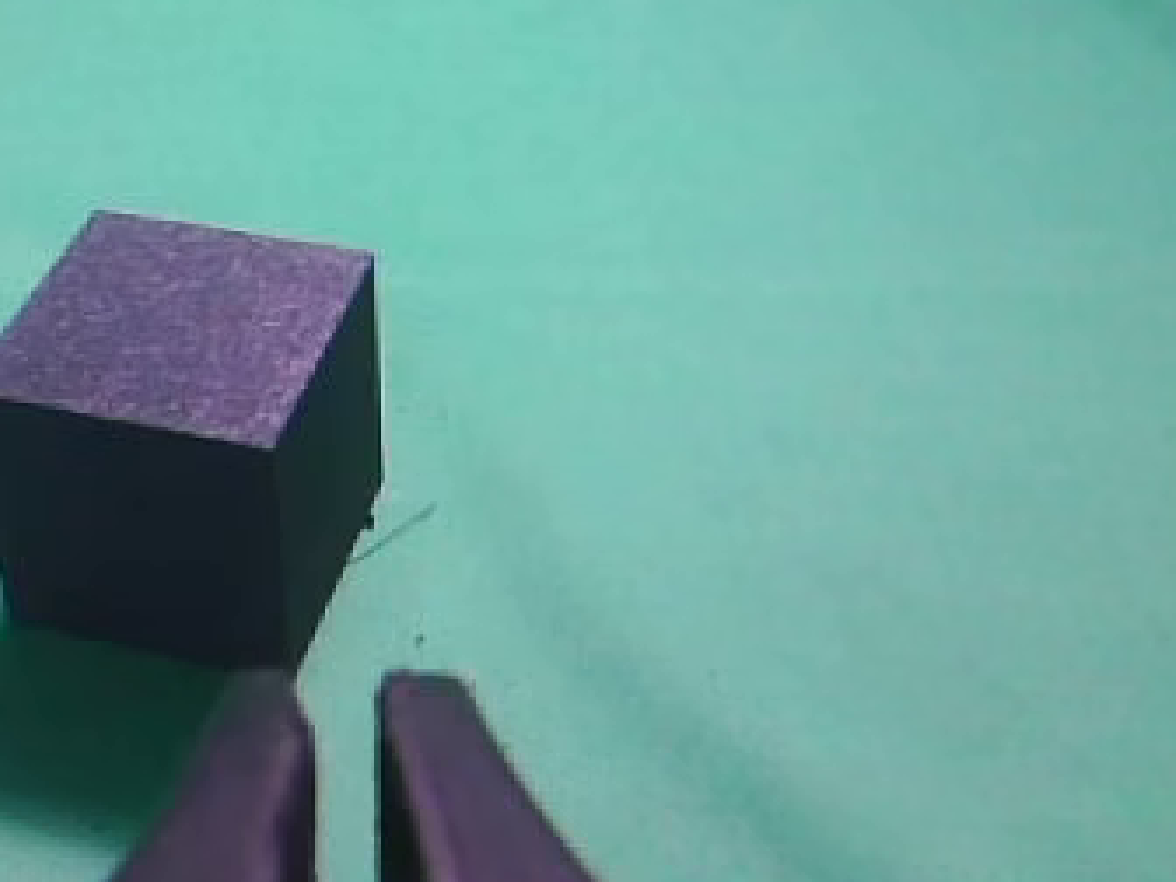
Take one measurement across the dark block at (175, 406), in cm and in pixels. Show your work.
True size ≈ 7.4 cm
Edges: (138, 645), (203, 230)
Size in the image = √((203 - 138)² + (645 - 230)²) = 420 px
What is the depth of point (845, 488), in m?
0.329
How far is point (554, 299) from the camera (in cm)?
38.1
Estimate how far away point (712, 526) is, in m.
0.322
